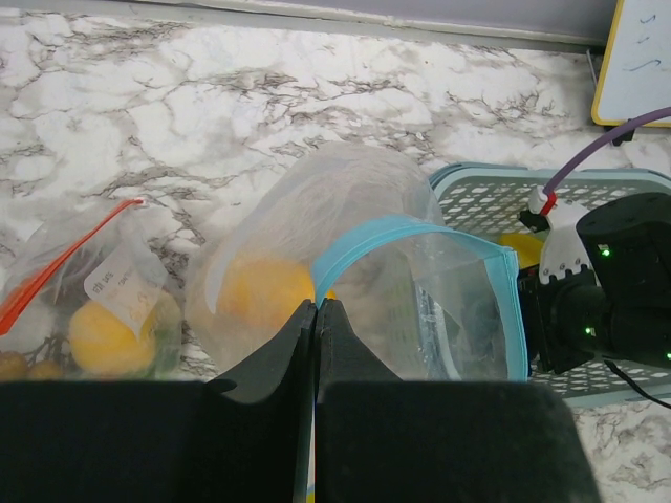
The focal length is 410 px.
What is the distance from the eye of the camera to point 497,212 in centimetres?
41.6

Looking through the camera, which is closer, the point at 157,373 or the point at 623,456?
the point at 157,373

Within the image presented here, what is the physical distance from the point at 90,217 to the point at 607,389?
520 mm

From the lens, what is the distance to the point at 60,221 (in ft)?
1.331

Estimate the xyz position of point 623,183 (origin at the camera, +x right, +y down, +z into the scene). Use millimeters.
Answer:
(269, -69, 385)

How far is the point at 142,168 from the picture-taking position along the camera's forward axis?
438 mm

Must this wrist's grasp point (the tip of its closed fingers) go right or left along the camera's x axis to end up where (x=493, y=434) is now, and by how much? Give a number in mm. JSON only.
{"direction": "right", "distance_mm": 19}

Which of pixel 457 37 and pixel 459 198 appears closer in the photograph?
pixel 459 198

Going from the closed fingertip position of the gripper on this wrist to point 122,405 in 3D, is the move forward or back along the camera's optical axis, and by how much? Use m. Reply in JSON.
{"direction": "back", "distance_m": 0.117}

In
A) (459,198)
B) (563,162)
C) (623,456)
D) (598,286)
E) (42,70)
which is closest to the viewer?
(598,286)

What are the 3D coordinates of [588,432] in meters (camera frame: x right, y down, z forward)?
(0.304, 0.213, 0.495)

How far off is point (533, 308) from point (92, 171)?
0.449m

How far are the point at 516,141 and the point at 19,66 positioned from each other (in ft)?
1.962

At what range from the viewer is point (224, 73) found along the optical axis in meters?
0.483

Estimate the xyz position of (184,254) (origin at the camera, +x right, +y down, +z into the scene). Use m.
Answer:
(-0.163, -0.003, 0.429)

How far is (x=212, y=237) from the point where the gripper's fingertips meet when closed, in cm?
32.1

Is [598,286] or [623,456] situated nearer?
[598,286]

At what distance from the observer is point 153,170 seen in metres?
0.440

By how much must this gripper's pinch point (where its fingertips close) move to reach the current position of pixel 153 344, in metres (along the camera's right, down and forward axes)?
(-0.141, 0.051, 0.177)

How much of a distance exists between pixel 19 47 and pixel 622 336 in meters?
0.624

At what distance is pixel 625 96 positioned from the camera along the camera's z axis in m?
0.563

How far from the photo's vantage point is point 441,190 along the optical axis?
335mm

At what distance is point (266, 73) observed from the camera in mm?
496

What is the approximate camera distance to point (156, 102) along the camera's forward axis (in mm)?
457

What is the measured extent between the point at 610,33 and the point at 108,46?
0.625m

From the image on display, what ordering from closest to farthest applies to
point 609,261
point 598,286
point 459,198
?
point 609,261, point 598,286, point 459,198

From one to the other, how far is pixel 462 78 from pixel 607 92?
198mm
